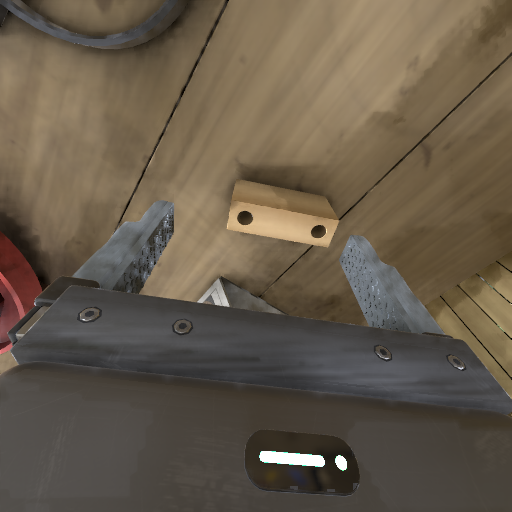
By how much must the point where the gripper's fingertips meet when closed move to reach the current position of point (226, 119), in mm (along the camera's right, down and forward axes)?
(-26, -89, 37)

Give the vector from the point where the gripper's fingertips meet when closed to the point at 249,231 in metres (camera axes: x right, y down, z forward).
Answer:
(-0.009, -0.005, 0.036)

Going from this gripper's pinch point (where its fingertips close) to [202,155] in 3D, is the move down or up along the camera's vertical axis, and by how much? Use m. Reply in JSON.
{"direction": "up", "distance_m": 0.068}

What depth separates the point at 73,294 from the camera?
6.0 centimetres

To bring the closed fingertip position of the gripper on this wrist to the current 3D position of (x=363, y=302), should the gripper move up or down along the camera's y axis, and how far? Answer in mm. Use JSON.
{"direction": "down", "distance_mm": 37}

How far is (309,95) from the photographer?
0.179 metres

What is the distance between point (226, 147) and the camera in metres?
0.200

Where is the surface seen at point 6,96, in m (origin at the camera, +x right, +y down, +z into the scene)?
(-0.181, -0.116, 0.182)

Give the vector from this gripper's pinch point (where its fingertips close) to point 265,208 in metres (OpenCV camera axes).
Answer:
(0.003, -0.020, 0.025)

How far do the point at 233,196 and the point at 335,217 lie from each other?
0.077 m

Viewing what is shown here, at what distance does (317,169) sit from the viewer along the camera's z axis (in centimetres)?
20.9

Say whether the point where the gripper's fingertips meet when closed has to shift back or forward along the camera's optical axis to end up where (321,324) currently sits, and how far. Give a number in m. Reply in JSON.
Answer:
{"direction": "back", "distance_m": 0.084}

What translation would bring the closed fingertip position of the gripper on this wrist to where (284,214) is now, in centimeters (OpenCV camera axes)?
(1.7, -1.6, 2.8)

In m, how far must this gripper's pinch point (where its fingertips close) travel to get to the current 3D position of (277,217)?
0.034

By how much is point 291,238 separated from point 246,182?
63 mm

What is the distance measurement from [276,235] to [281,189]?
0.048 meters

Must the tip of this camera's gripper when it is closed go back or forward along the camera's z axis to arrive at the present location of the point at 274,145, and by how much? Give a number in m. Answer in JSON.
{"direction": "forward", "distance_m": 0.046}

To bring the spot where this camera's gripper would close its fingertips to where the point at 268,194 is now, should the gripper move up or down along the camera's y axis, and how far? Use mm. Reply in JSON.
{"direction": "up", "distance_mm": 35}

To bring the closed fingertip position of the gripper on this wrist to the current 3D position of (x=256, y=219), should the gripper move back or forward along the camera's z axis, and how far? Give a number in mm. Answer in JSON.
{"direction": "forward", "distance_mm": 30}

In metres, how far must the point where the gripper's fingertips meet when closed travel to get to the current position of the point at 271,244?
0.099
